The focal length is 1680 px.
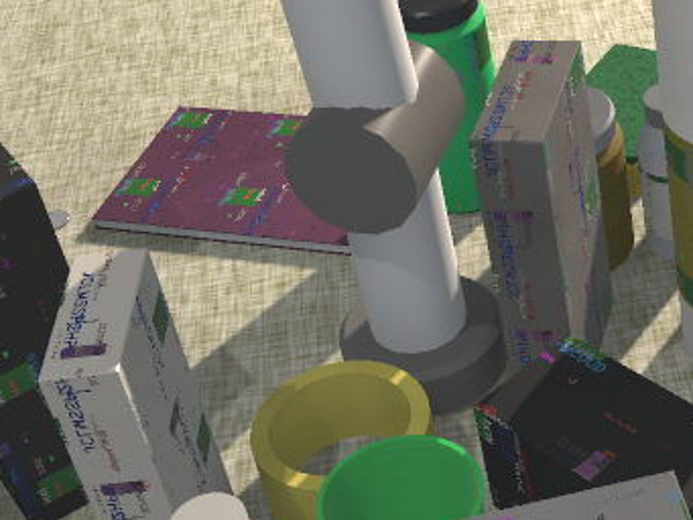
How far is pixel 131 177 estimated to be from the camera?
116.7 centimetres

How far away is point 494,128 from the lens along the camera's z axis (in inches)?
32.39

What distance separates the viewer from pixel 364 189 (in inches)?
33.28

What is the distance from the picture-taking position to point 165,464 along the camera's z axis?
2.587 feet

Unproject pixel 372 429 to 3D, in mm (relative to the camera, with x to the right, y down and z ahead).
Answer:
(15, 94, 931)

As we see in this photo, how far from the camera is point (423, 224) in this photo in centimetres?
88.0

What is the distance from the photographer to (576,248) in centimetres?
88.4

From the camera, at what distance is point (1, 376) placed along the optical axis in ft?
2.85

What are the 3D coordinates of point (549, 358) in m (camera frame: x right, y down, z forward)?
(0.103, 0.050, 0.845)

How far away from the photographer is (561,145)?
844 millimetres
